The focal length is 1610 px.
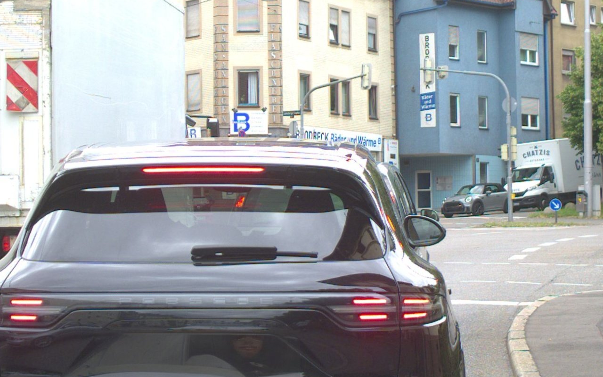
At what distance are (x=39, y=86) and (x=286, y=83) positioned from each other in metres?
56.7

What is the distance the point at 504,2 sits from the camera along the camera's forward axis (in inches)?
3169

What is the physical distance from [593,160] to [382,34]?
11823 millimetres

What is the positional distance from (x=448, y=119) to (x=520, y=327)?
62941 millimetres

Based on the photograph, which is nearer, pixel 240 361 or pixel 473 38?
pixel 240 361

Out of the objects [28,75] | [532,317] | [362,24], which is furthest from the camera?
[362,24]

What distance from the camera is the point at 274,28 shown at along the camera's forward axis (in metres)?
69.2

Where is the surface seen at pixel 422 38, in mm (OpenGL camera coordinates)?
(5880, 7232, -78920)

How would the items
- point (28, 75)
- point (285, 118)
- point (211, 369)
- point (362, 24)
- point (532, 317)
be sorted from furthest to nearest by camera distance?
point (362, 24)
point (285, 118)
point (532, 317)
point (28, 75)
point (211, 369)

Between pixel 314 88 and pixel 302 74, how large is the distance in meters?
1.72

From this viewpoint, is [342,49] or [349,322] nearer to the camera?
[349,322]

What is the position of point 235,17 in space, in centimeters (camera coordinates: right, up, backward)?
(-281, 726, -6894)

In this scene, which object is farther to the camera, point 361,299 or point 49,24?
point 49,24

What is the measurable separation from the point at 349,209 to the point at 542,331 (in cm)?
907

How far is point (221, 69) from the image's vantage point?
6958cm

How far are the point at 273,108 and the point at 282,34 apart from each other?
10.4 feet

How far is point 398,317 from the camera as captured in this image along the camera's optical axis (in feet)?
18.6

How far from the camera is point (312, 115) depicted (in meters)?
70.6

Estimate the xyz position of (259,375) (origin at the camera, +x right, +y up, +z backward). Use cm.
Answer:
(-14, -63, -552)

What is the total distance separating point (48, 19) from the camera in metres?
12.6

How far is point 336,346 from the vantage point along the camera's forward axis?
5.55m

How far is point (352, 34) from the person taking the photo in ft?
243

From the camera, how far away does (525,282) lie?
22.0 meters
